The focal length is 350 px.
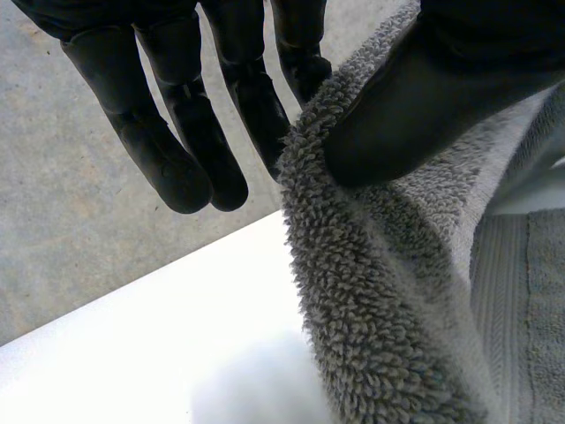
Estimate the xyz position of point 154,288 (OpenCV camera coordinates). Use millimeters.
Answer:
(-201, 114, 537)

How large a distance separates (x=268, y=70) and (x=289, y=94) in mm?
57

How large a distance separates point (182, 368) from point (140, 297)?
0.23 metres

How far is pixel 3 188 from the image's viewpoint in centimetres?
51.6

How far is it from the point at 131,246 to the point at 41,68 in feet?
0.98

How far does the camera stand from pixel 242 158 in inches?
25.05

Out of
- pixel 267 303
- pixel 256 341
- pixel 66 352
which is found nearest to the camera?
pixel 256 341

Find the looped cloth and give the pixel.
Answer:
(380, 292)

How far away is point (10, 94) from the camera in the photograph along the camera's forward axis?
49.8 centimetres

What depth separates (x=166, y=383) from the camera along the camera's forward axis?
0.31 metres

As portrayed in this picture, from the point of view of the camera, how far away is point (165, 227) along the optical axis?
0.61 metres

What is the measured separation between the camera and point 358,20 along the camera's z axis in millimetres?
670

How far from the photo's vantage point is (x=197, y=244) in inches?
24.95

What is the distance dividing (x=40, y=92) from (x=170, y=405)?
48.8cm

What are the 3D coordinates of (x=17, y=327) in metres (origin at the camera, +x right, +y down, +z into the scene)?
(-0.430, 0.182, 0.555)

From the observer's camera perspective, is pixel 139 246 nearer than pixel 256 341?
No

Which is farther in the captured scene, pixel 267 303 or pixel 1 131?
pixel 1 131

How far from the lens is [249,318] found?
1.198 feet
